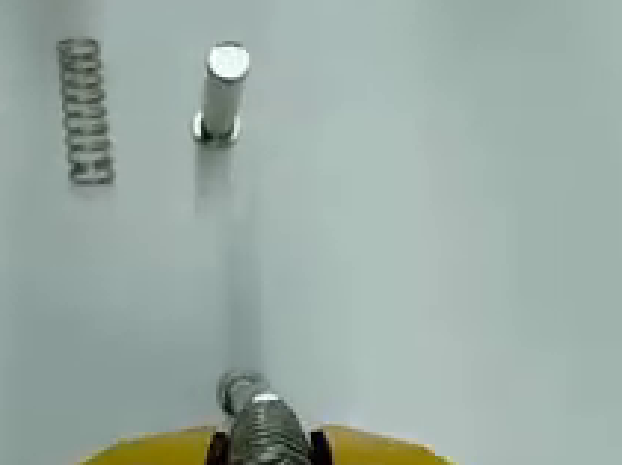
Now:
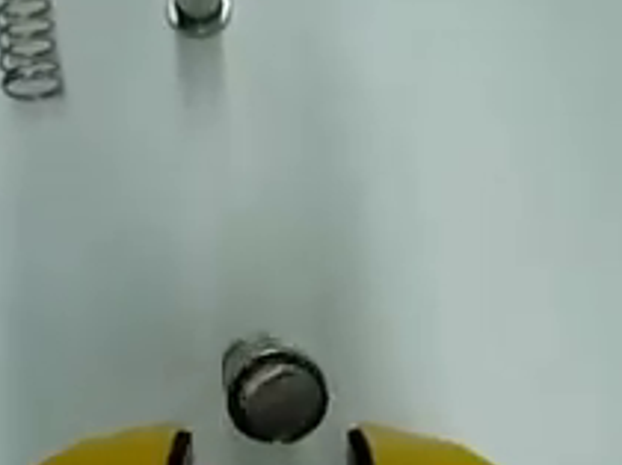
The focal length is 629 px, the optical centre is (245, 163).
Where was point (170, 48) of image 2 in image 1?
[192, 154]
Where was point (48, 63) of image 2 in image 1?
[104, 160]
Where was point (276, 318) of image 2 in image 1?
[254, 362]
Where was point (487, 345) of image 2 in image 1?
[403, 393]
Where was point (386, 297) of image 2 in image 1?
[333, 352]
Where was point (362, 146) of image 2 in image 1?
[327, 242]
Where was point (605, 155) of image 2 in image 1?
[513, 260]
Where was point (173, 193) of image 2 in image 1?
[187, 264]
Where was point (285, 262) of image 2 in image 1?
[263, 321]
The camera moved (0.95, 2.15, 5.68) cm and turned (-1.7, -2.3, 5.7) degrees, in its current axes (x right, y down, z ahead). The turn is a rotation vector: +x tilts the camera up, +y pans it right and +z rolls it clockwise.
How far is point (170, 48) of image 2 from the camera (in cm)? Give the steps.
Match in image 1: (192, 154)
Lens distortion: small
Corrected for the turn = (192, 154) rotated by (1.7, 2.3, -5.7) degrees = (216, 139)
Disparity in y = 139 - 48 = 91 px
Pixels from centre = 139 - 163 = -24 px
Depth = (focal length * move down - pixels from centre * move ahead) / disparity = (629 * 2.15 - (-24) * 5.68) / 91 = (1352.35 - (-136.32)) / 91 = 1488.67 / 91 = 16.4 cm
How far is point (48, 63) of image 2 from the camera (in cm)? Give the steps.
Match in image 1: (104, 160)
Lens distortion: too large to triangulate
Depth ≈ 15.7 cm
